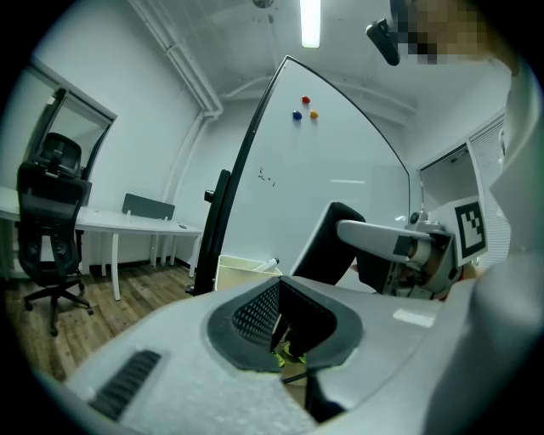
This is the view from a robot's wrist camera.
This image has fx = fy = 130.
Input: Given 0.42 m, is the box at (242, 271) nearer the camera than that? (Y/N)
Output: Y
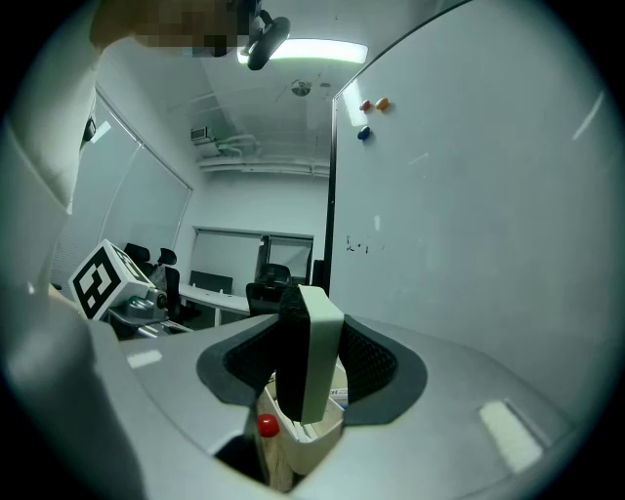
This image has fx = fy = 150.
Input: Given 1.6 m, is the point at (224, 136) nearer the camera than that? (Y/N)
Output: N
